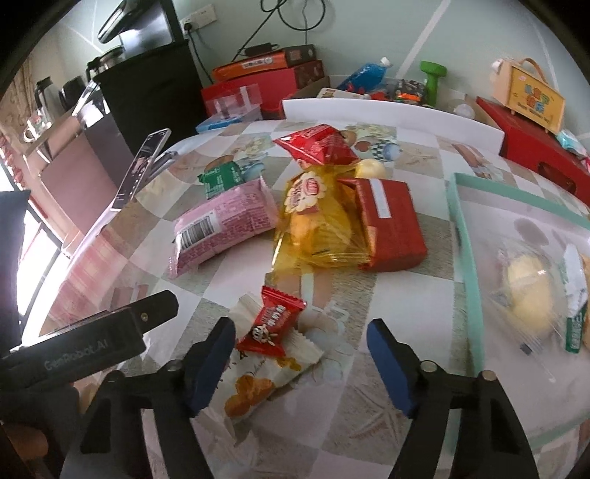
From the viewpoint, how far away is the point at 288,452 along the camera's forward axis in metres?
0.097

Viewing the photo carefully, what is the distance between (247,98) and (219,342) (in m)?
0.585

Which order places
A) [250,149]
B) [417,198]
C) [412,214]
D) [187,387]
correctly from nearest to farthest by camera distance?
[187,387], [412,214], [417,198], [250,149]

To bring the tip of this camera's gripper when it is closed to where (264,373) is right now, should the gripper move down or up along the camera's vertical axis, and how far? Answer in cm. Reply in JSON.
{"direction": "down", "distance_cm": 2.6}

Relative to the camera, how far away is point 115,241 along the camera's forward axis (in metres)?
0.203

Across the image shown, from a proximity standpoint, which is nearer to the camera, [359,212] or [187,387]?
[187,387]

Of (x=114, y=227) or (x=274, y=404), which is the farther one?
(x=114, y=227)

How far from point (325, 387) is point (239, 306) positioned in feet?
0.248

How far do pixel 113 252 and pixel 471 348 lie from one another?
339 millimetres

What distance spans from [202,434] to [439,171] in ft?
1.091

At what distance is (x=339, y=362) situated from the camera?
0.415 feet

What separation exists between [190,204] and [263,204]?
128mm

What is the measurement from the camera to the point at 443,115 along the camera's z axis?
254 mm

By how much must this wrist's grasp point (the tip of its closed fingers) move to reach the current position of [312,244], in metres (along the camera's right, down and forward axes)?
(0.008, -0.046, 0.013)

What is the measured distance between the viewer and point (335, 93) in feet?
1.319

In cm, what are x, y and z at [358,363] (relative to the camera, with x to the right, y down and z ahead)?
(3.6, 6.3, 12.4)

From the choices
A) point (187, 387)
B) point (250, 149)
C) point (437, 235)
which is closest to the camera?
point (187, 387)

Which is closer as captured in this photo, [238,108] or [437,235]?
[437,235]

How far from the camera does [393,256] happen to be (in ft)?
0.457

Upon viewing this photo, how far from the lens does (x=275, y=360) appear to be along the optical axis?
11.8cm

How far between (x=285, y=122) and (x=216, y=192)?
0.212 m

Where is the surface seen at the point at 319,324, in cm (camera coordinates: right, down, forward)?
(1.4, 4.2, 14.3)

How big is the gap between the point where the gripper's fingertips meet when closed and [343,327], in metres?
0.030

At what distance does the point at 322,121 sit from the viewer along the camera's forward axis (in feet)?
1.022

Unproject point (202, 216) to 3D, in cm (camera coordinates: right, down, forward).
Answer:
(-7.9, -3.6, 17.2)

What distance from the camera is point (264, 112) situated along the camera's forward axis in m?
0.487

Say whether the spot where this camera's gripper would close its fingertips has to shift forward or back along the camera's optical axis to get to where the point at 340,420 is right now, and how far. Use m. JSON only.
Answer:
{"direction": "back", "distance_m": 0.024}
